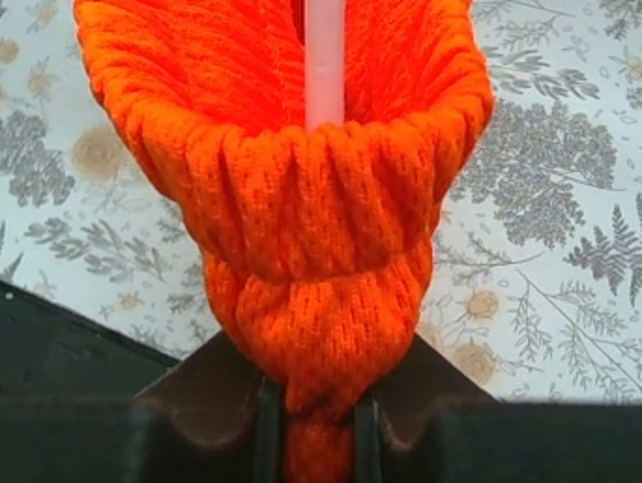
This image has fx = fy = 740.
> Please tell me whether the spot at (238, 49) or the spot at (605, 216) is farther from the camera.
A) the spot at (238, 49)
B) the spot at (605, 216)
B) the spot at (605, 216)
> Please tell me whether the spot at (377, 38) or the spot at (289, 249) is farther from the camera.
A) the spot at (377, 38)
B) the spot at (289, 249)
A) the spot at (377, 38)
> Please tell me whether the spot at (530, 234) or the spot at (356, 47) is farther from the camera.
A) the spot at (356, 47)
B) the spot at (530, 234)
B) the spot at (530, 234)
